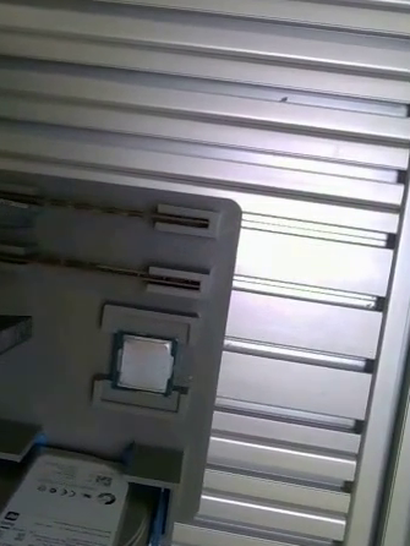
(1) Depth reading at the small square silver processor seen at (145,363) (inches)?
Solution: 11.5 in
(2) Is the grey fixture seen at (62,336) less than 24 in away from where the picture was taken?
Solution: Yep
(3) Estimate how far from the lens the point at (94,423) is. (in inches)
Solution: 12.2 in
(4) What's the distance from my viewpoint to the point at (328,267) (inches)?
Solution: 12.0 in
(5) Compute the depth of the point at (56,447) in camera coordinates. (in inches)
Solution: 12.3 in
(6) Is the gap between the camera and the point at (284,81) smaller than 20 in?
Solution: Yep
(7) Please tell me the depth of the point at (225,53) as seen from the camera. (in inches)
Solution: 11.4 in
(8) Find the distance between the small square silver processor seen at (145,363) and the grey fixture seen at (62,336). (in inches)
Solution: 2.3 in
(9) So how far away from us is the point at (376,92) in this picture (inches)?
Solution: 11.5 in
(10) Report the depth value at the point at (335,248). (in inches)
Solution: 12.0 in
